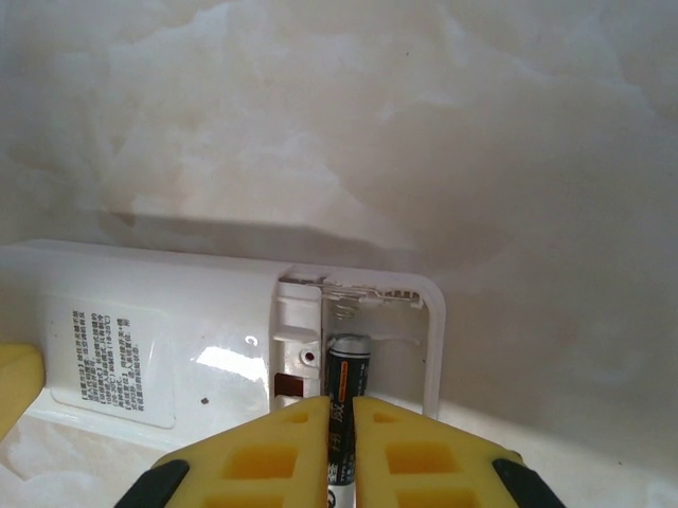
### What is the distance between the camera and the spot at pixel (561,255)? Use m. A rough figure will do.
~0.09m

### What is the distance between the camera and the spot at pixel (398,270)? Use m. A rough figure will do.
~0.10m

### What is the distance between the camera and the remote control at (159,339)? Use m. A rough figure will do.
~0.10m

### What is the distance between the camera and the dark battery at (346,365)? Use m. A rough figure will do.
~0.10m

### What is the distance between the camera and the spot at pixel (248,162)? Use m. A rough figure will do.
~0.11m

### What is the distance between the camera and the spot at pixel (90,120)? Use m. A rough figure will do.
~0.12m

